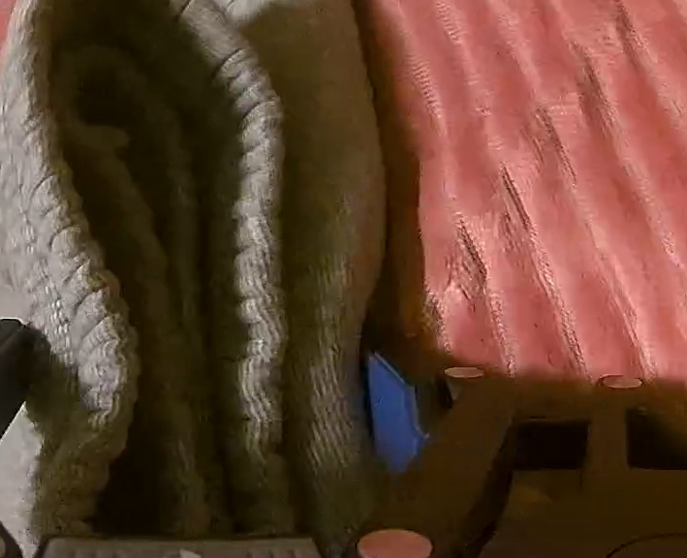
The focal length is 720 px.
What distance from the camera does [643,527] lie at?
0.067m

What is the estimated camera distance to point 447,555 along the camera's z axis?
2.53 inches

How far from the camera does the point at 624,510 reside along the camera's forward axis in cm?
6.9

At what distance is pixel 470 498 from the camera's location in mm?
73

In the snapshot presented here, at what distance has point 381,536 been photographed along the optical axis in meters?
0.066

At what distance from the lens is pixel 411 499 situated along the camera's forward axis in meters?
0.073
